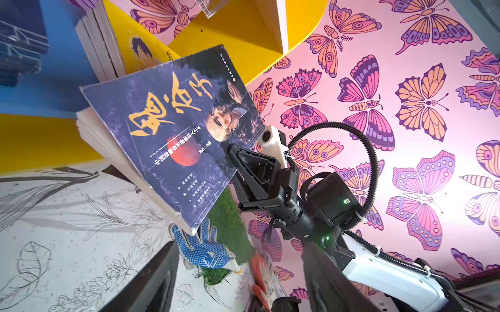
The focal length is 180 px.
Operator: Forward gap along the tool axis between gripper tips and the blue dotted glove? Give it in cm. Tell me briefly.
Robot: Around 21.5 centimeters to go.
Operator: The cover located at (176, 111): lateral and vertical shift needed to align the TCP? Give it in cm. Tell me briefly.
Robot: Roughly 6.7 centimeters left and 4.0 centimeters up.
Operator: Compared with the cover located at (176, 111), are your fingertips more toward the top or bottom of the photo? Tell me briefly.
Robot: The fingertips are closer to the bottom edge than the cover located at (176, 111).
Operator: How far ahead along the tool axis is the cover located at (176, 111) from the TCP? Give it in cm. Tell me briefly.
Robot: 12.9 centimeters or so.
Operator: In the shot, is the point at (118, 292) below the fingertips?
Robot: Yes.
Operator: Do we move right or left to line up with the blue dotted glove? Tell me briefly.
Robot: Pretty sure it's left.
